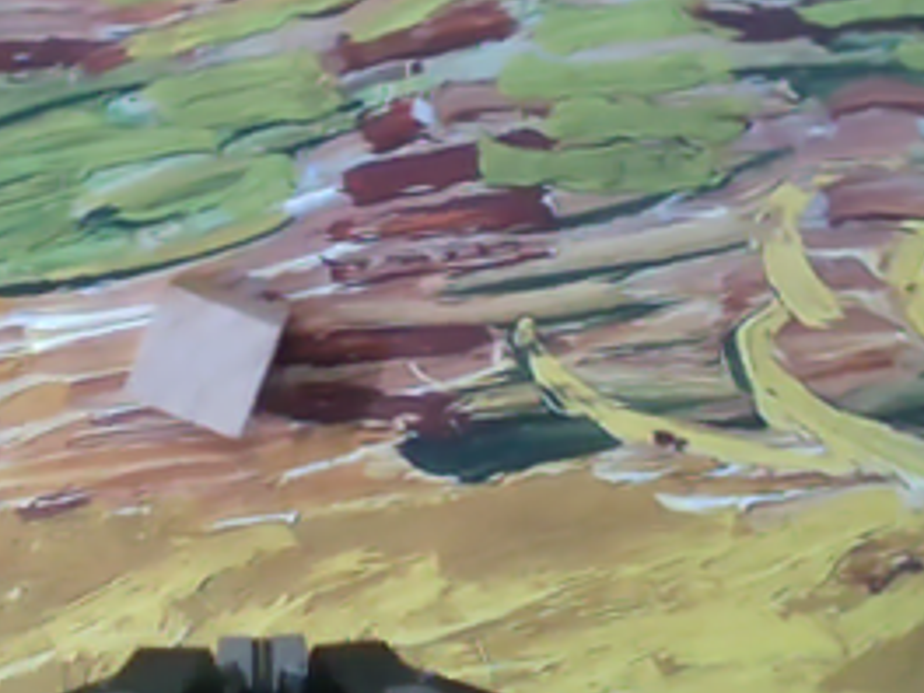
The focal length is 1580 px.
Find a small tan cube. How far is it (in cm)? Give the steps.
Pixel: (215, 334)
Edges: (182, 419), (229, 291)
Size in the image = sqrt((229 - 182)^2 + (419 - 291)^2) = 136 px
Physical size ≈ 3.3 cm
Depth = focal length * physical size / size in the image = 1580 * 3.3 / 136 = 38.3 cm
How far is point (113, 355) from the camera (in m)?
0.41
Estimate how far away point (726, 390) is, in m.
0.40
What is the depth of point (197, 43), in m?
0.41
